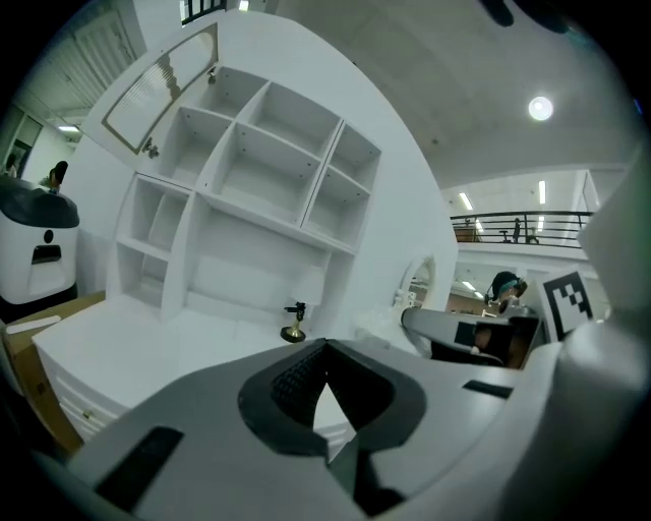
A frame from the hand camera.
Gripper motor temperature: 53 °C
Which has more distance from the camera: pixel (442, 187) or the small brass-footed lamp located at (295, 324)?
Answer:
pixel (442, 187)
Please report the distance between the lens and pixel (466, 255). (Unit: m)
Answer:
2.856 meters
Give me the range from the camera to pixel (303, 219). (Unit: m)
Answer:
0.605 meters
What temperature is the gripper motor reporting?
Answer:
53 °C
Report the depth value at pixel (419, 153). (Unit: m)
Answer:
1.373 meters
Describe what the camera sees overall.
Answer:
A wide fisheye view shows a white desk with a white shelving unit above it, and a gripper with dark jaws in the foreground. Other equipment and a person are visible at the right, beneath an upper level with a dark railing. The room is bright and mostly white, with lights on the ceiling.
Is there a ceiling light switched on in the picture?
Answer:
Yes, a round ceiling light is glowing at the upper right.
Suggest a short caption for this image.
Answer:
Robot gripper facing a white desk with shelves
